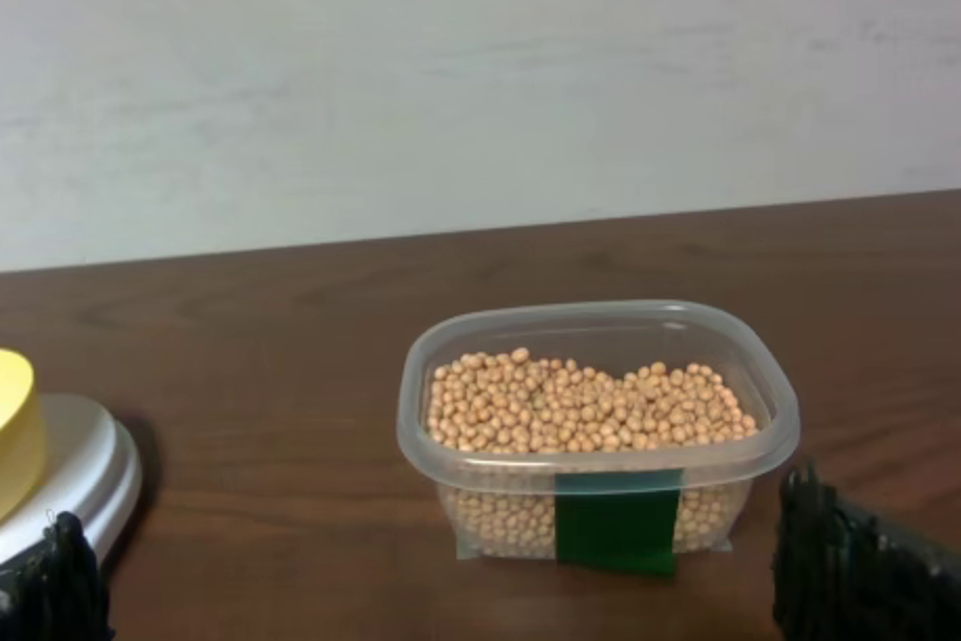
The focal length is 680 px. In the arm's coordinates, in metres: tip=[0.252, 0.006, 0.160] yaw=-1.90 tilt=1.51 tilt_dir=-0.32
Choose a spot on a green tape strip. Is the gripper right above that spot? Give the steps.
Green tape strip: pixel (614, 526)
Going straight down, the gripper lands: below the image
Error right in the image ≈ 0.067 m
Error up in the image ≈ 0.135 m
Image right, in the arm's axes = (cos(yaw), sin(yaw)) = (cos(-1.90), sin(-1.90)) = (-0.323, -0.946)
Image up, in the arm's axes = (-sin(yaw), cos(yaw)) = (0.946, -0.323)
Move = error right · image right + error up · image up = 0.067 · (-0.323, -0.946) + 0.135 · (0.946, -0.323) = (0.106, -0.107) m
New position = tip + move = (0.252, 0.006) + (0.106, -0.107) = (0.358, -0.101) m
Length of the move = √(0.106² + (-0.107)²) = 0.151 m
Lined up (within 0.02 m)? 0.151 ≥ 0.02, so no
